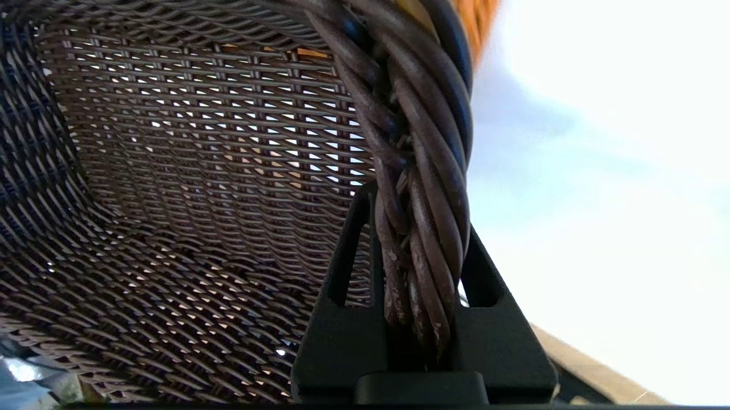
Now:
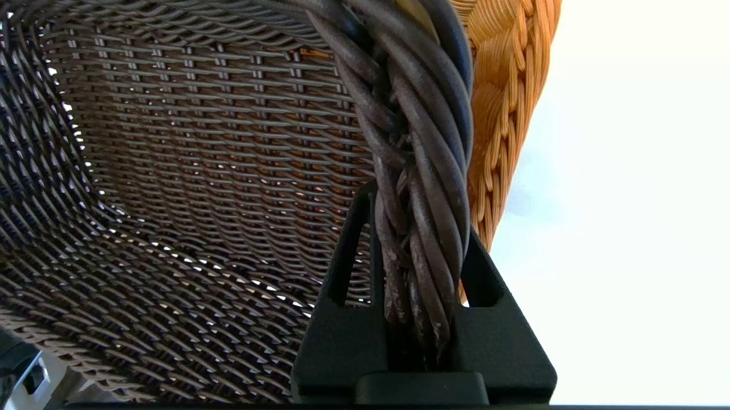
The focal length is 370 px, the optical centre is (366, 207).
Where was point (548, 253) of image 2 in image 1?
[535, 105]
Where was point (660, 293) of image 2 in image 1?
[629, 140]
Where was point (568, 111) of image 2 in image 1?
out of view
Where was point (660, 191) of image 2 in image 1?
[639, 36]
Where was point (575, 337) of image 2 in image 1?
[551, 189]
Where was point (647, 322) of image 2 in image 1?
[615, 170]
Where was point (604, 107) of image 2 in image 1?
out of view
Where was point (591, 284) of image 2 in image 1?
[570, 135]
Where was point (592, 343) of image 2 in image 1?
[566, 194]
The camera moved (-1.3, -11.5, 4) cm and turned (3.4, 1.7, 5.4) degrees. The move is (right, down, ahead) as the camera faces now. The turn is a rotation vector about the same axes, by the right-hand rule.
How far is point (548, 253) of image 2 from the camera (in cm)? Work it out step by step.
Same point in image 1: (535, 105)
Lens distortion: small
With the camera's turn undone = (535, 105) rotated by (-3.4, -1.7, -5.4) degrees = (510, 115)
Disparity in y = 115 - 253 = -138 px
Pixels from centre = 115 - 207 = -92 px
Depth = (focal length × move down - pixels from centre × move ahead) / disparity = (370 × (-11.5) - (-92) × 4) / (-138) = (-4255 - (-368)) / (-138) = -3887 / (-138) = 28.2 cm
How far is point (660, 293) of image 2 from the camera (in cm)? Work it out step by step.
Same point in image 1: (629, 140)
Lens distortion: small
With the camera's turn undone = (629, 140) rotated by (-3.4, -1.7, -5.4) degrees = (604, 140)
Disparity in y = 140 - 293 = -153 px
Pixels from centre = 140 - 207 = -67 px
Depth = (focal length × move down - pixels from centre × move ahead) / disparity = (370 × (-11.5) - (-67) × 4) / (-153) = (-4255 - (-268)) / (-153) = -3987 / (-153) = 26.1 cm
